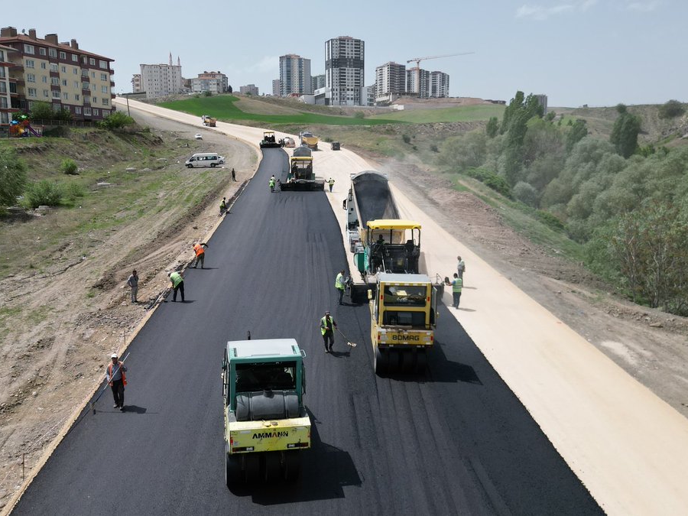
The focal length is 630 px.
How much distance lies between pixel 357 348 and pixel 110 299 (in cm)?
1166

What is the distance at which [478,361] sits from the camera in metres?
19.5

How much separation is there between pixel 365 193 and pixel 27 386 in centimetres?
1871

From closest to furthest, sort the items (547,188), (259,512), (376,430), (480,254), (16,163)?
(259,512)
(376,430)
(480,254)
(16,163)
(547,188)

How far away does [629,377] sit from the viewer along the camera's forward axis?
19.2 m

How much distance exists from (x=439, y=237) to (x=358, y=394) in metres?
21.5

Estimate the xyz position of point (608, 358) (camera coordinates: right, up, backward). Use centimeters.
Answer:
(861, -329, -2065)

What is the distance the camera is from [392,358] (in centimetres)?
1779

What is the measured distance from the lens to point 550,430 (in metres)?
15.5

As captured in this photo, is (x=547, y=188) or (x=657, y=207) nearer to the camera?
(x=657, y=207)

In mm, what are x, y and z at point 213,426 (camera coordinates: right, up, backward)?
(-3071, -3977, -14747)

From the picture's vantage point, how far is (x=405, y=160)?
70.3m

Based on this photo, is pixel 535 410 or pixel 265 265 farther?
pixel 265 265

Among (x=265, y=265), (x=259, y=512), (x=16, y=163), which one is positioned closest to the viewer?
(x=259, y=512)

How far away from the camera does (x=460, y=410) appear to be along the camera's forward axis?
631 inches

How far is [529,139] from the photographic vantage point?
79.7 metres

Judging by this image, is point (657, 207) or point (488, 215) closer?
point (657, 207)

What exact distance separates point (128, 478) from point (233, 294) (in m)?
12.4

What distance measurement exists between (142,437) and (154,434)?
261 millimetres

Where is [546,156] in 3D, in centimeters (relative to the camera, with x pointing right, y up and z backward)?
(2461, 1234, -7668)

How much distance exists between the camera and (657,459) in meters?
14.4

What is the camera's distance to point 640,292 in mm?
31587

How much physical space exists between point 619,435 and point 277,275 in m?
15.7
